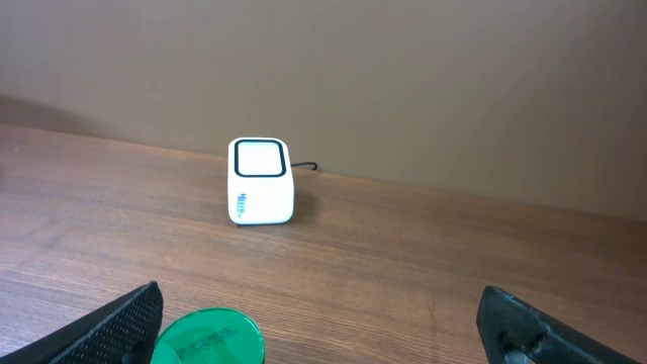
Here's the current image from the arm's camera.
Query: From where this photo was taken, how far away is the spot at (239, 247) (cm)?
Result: 41.1 cm.
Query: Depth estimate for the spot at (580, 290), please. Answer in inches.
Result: 15.5 in.
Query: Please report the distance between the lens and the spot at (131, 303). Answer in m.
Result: 0.080 m.
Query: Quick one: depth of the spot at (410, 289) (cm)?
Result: 37.0 cm.
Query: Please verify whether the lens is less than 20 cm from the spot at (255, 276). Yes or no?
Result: No.
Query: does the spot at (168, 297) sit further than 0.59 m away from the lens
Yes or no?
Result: No.
